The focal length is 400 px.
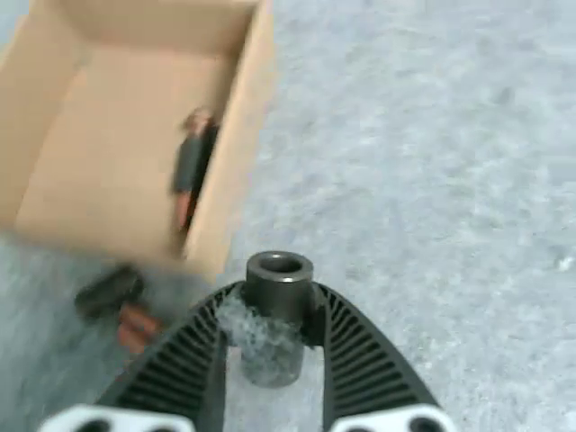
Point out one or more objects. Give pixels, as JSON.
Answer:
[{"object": "held sleeve", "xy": [280, 271]}]

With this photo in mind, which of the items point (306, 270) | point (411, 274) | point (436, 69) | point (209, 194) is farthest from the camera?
point (436, 69)

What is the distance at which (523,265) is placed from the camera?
0.725ft

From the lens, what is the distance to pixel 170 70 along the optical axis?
0.931 ft

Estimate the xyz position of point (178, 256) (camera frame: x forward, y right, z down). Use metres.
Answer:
(0.242, -0.071, 0.024)

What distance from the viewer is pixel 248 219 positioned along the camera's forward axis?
0.246 m

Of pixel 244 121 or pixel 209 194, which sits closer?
pixel 209 194

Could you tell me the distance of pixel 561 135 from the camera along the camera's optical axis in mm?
243

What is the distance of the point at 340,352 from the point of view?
0.096m

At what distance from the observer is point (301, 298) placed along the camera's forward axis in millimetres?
110

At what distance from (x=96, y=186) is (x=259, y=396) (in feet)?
0.538

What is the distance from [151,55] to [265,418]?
0.816 ft

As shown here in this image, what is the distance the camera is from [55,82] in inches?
10.80

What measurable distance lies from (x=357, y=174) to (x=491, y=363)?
125mm

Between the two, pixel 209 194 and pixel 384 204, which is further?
pixel 384 204

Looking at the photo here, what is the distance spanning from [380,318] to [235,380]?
8.5cm

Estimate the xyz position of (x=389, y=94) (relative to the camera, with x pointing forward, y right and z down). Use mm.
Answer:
(263, 59, -79)

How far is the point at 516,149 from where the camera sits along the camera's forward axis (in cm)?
24.3
